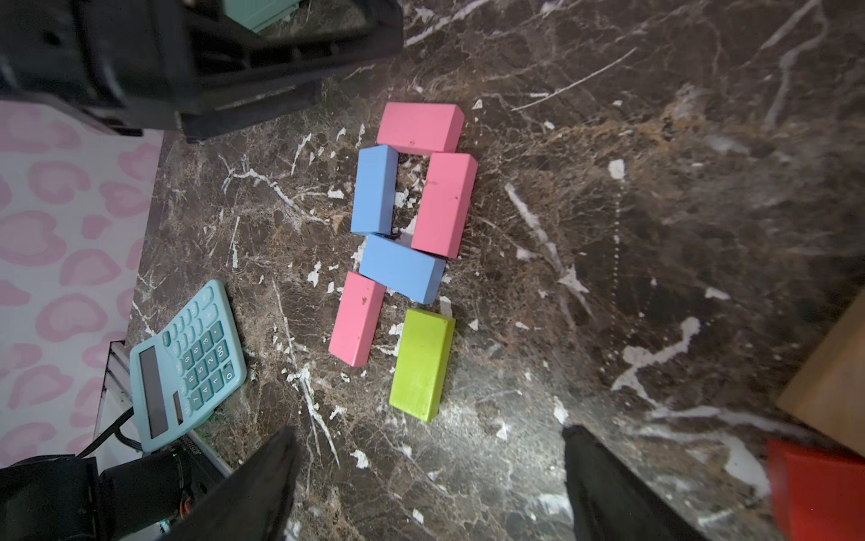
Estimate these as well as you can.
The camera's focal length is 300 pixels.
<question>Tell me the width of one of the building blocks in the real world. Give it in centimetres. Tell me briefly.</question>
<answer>It's about 2.9 centimetres across.</answer>
